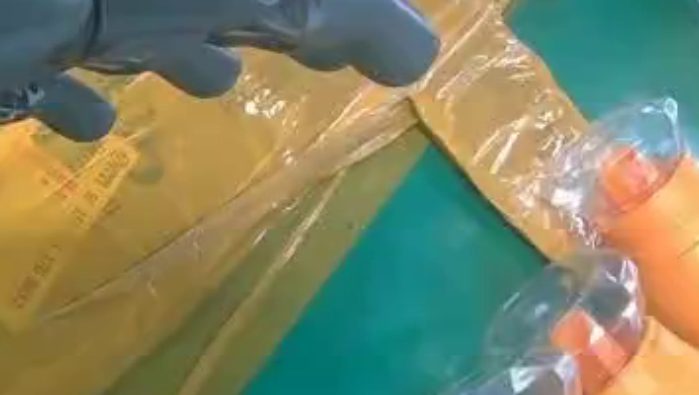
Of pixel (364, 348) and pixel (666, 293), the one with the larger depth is pixel (666, 293).
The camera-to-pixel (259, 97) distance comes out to 0.31 metres.
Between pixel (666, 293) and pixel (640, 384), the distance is 0.08 metres.
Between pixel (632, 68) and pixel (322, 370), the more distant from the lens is pixel (632, 68).
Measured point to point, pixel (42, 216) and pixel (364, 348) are 0.12 metres apart.
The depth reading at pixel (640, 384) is 0.29 metres.
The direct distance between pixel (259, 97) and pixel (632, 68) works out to 0.33 metres.
